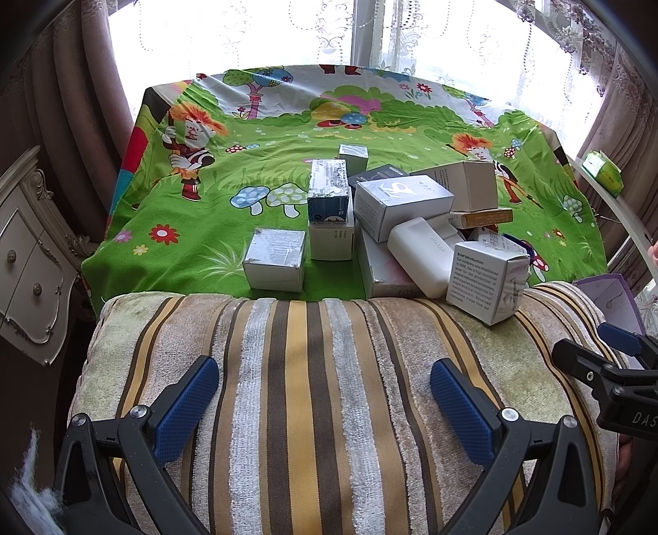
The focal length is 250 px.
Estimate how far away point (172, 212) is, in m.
0.25
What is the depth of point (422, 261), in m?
0.17
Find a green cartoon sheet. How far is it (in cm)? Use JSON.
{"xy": [218, 158], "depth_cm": 36.5}
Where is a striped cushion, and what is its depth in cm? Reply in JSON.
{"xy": [323, 429], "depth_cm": 8.5}
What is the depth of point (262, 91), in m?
0.45
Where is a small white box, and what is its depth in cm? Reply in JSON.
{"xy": [272, 264], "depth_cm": 18.7}
